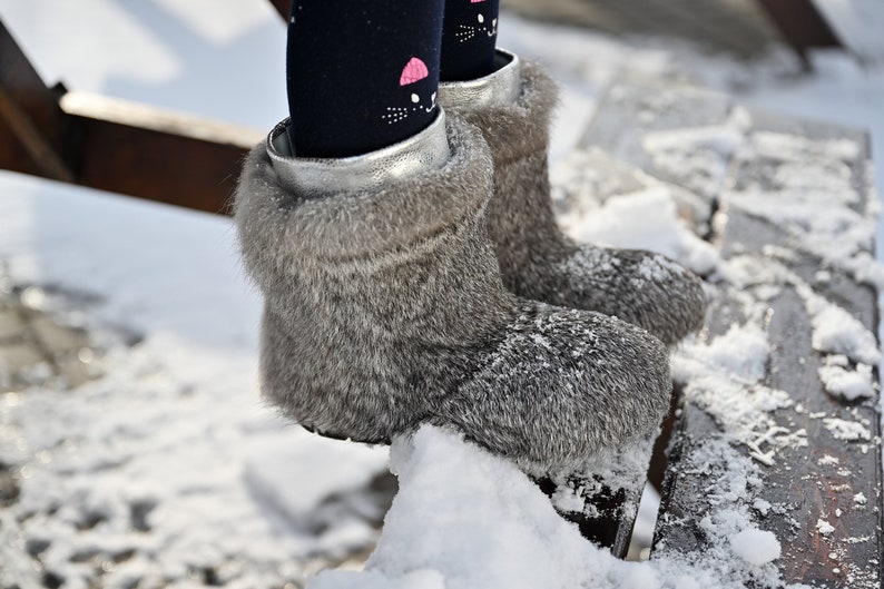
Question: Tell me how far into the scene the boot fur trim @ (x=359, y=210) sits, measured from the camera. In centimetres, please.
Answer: Around 65cm.

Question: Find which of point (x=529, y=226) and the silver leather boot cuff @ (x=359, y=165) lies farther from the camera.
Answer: The farther one is point (x=529, y=226).

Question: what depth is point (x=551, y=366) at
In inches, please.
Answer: Approximately 27in.

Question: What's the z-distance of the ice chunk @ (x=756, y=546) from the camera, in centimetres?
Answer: Its depth is about 68cm.

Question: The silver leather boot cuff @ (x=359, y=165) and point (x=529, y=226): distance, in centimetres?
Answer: Straight line: 17cm.

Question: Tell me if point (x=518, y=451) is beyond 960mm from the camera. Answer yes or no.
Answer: no

